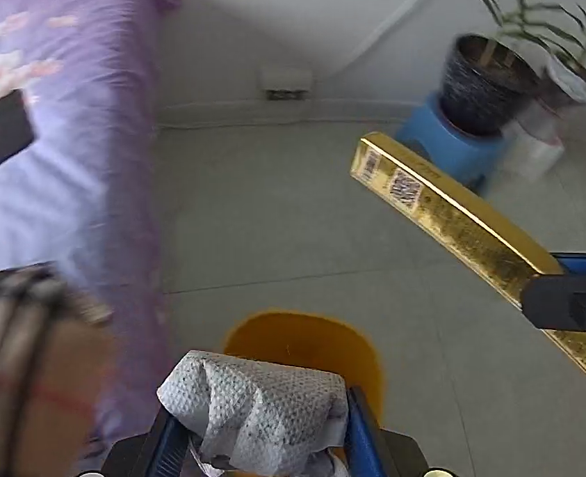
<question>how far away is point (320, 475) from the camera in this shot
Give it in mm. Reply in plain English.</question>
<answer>The distance between the lens and point (320, 475) is 101 mm.</answer>
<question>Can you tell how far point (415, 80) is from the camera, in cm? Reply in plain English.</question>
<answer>Point (415, 80) appears at a camera distance of 122.7 cm.</answer>
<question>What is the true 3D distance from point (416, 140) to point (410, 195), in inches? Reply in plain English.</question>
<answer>Measured point to point, point (416, 140) and point (410, 195) are 42.6 in apart.</answer>
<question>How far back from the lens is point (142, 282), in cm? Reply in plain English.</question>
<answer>Looking through the camera, point (142, 282) is about 46.0 cm away.</answer>
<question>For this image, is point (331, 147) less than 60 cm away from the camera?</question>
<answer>Nope</answer>
